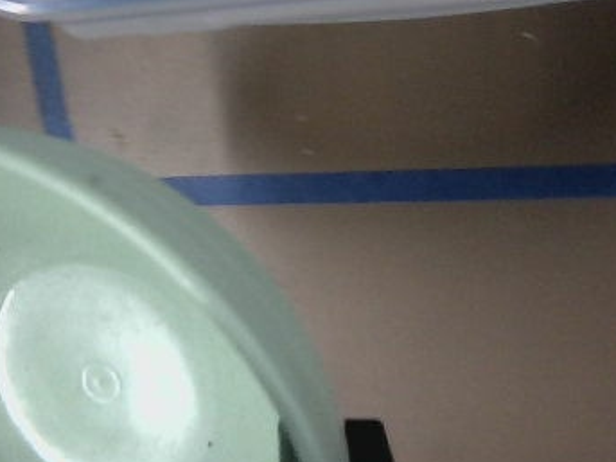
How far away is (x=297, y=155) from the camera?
0.843 ft

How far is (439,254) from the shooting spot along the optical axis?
0.847ft

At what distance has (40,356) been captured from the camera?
19.1 cm

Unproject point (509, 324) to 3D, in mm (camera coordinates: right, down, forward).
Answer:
(61, 28, 261)

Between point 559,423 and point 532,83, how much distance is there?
0.107m

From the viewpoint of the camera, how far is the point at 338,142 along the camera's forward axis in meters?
0.253

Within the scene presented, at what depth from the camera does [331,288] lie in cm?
26.9

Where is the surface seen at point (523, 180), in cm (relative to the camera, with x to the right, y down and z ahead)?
(6.3, -1.5, 24.6)

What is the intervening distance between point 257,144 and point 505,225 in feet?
0.258

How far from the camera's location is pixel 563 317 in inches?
10.11

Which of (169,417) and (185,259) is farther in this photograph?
(169,417)

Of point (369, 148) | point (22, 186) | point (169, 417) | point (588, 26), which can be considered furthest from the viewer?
point (369, 148)

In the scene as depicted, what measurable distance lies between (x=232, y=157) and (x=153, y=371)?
0.092m

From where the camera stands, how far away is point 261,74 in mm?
251

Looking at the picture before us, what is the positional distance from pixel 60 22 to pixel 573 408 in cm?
19.1

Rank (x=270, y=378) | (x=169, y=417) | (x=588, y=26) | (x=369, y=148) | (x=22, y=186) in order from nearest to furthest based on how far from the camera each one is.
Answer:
1. (x=270, y=378)
2. (x=22, y=186)
3. (x=169, y=417)
4. (x=588, y=26)
5. (x=369, y=148)

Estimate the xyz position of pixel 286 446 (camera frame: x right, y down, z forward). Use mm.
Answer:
(-4, 34, 136)

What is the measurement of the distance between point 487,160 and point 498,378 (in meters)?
0.070

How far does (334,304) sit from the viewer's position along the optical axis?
10.64 inches

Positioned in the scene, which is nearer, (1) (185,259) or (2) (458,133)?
(1) (185,259)

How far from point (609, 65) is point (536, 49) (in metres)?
0.020

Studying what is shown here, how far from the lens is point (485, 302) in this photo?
10.24 inches

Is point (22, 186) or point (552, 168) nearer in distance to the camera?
point (22, 186)
